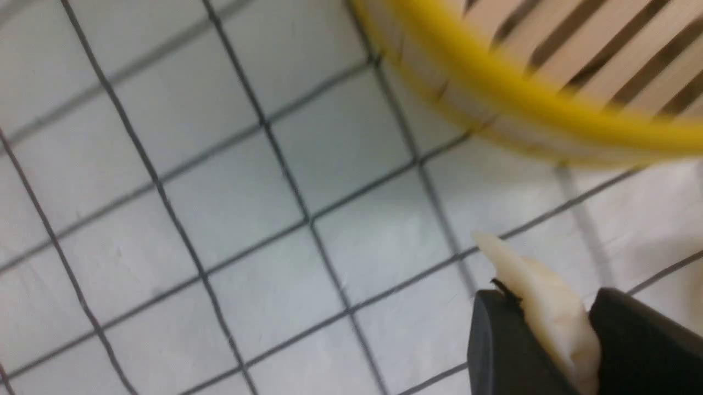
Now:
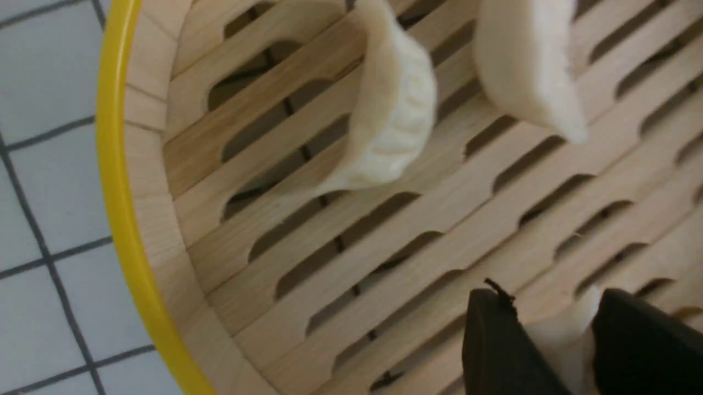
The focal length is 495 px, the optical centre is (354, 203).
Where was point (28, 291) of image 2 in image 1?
[196, 57]
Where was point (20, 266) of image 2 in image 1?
[185, 37]
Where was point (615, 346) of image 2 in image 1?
on the gripper
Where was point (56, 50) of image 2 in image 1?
out of view
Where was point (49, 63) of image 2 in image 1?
out of view
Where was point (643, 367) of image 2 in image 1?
on the gripper
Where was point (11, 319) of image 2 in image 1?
[185, 83]
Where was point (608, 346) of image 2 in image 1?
on the gripper
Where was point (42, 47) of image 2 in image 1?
out of view
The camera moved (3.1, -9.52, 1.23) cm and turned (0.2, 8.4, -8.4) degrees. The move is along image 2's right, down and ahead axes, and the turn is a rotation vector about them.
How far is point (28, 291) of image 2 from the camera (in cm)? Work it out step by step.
Same point in image 1: (196, 57)
Lens distortion: small
Without the rotation = (196, 57) rotated by (-0.2, -8.4, 8.4) degrees = (137, 22)
Shift in y = 22 - 291 = -269 px
Pixels from centre = 22 - 203 = -181 px
Depth = (focal length * move down - pixels from centre * move ahead) / shift = (495 * (-9.52) - (-181) * 1.23) / (-269) = (-4712.4 - (-222.63)) / (-269) = -4489.77 / (-269) = 16.7 cm
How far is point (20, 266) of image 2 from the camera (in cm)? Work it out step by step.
Same point in image 1: (185, 37)
Lens distortion: small
Without the rotation = (185, 37) rotated by (-0.2, -8.4, 8.4) degrees = (128, -1)
Shift in y = -1 - 266 = -267 px
Pixels from centre = -1 - 203 = -204 px
Depth = (focal length * move down - pixels from centre * move ahead) / shift = (495 * (-9.52) - (-204) * 1.23) / (-267) = (-4712.4 - (-250.92)) / (-267) = -4461.48 / (-267) = 16.7 cm
